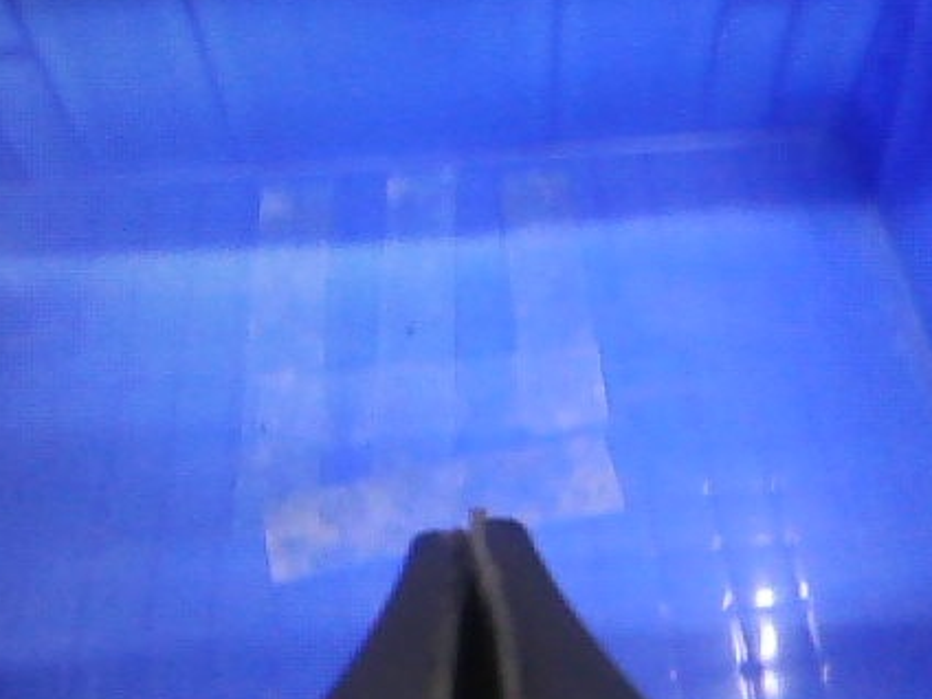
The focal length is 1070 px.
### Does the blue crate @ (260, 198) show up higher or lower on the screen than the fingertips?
higher

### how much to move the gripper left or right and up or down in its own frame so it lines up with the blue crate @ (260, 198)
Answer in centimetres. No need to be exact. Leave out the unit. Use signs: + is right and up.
(-8, -4)

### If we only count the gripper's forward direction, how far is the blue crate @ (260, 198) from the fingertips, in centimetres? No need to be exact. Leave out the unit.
34

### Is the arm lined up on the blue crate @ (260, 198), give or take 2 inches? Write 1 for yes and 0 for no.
0

